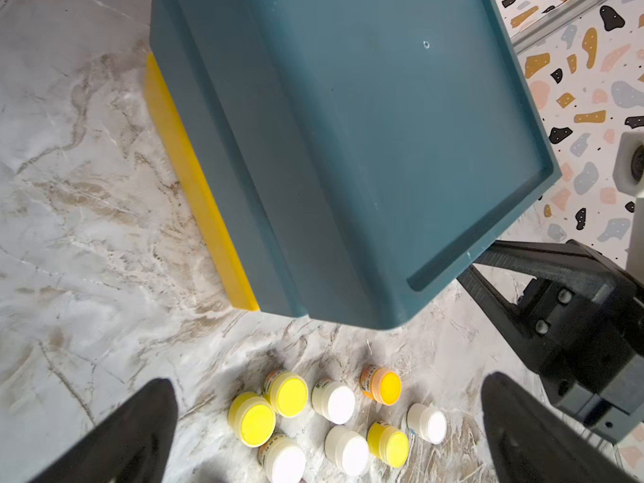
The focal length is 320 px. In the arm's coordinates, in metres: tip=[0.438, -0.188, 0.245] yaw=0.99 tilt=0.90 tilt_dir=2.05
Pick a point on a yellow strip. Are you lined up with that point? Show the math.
Yellow strip: at (234, 265)
Where the gripper would land if it went straight down: (192, 338)
Error right in the picture ≈ 0.016 m
Error up in the picture ≈ 0.055 m
Picture right, in the arm's axes = (cos(yaw), sin(yaw)) = (cos(0.99), sin(0.99)) = (0.549, 0.836)
Picture up, in the arm's axes = (-sin(yaw), cos(yaw)) = (-0.836, 0.549)
Move = error right × picture right + error up × picture up = 0.016 × (0.549, 0.836) + 0.055 × (-0.836, 0.549) = (-0.037, 0.044) m
Target = tip + move = (0.438, -0.188) + (-0.037, 0.044) = (0.401, -0.144) m
Distance to move = √((-0.037)² + 0.044²) = 0.057 m
Lined up (within 0.02 m)? 0.057 ≥ 0.02, so no
